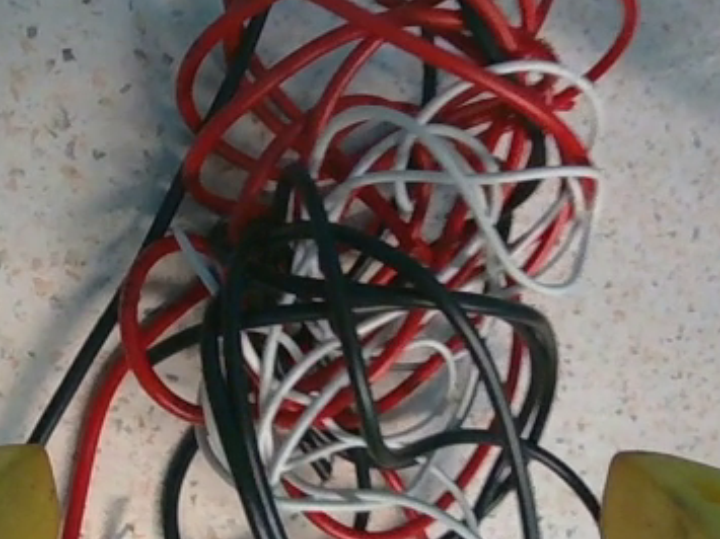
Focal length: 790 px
viewer distance to the surface at x=301, y=171: 0.140m
viewer distance to the surface at x=140, y=420: 0.156m
viewer distance to the surface at x=579, y=379: 0.243m
